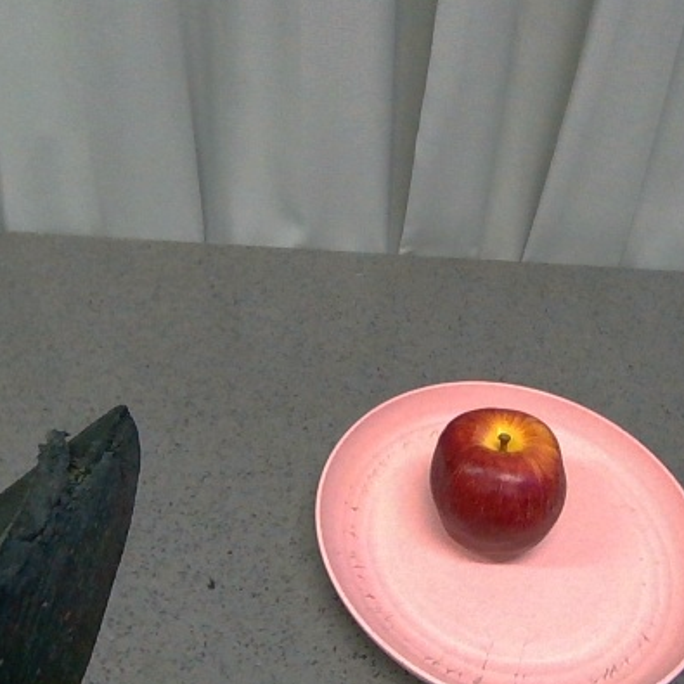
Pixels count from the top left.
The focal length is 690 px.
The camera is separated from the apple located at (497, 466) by 367 millimeters.
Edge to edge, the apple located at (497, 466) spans 73 millimeters.
